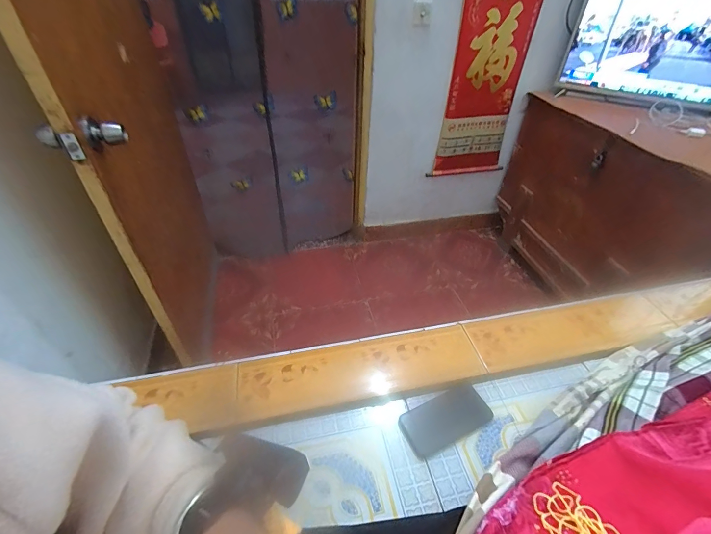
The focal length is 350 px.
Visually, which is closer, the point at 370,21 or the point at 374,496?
the point at 374,496

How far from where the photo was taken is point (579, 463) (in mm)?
533

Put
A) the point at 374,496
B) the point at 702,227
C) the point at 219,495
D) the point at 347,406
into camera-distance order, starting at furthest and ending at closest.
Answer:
1. the point at 702,227
2. the point at 347,406
3. the point at 374,496
4. the point at 219,495

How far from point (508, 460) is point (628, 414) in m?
0.30

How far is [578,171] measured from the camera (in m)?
1.75

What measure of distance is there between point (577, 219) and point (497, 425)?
1.56m

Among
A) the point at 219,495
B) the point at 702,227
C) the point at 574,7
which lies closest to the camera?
the point at 219,495

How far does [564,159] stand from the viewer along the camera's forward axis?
1.84m

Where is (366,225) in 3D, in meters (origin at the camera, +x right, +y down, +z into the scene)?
(0.069, -0.276, 2.292)

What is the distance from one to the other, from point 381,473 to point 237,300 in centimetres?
147.5

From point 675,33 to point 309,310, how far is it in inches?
88.66

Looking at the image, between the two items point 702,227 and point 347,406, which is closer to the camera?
point 347,406

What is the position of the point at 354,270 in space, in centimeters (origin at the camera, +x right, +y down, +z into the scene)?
(-0.5, 2.3, 214.6)

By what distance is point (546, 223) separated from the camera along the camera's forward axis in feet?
6.65

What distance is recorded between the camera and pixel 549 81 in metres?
2.02

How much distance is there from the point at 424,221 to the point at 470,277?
530 mm

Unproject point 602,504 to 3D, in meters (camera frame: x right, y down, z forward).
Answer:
(0.330, 0.317, 0.466)

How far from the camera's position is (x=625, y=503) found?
0.47 metres

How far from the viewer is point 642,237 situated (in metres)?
1.50

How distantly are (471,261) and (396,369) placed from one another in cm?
170.9

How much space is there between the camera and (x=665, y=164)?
140.0 cm

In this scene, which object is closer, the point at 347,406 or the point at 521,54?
the point at 347,406

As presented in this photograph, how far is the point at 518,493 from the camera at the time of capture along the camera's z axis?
1.598ft
